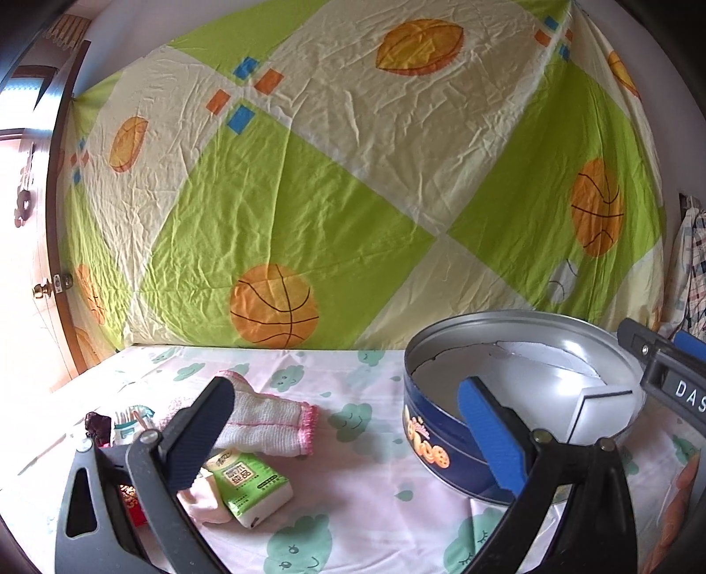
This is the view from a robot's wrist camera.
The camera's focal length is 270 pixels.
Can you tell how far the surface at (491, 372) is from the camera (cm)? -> 29.7
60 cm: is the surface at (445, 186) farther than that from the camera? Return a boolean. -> false
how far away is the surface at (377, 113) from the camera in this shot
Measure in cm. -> 28.5
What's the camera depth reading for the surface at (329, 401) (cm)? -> 30.2
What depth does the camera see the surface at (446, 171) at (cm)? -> 29.7
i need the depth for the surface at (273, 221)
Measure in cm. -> 34.7
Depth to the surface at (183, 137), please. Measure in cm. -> 32.6
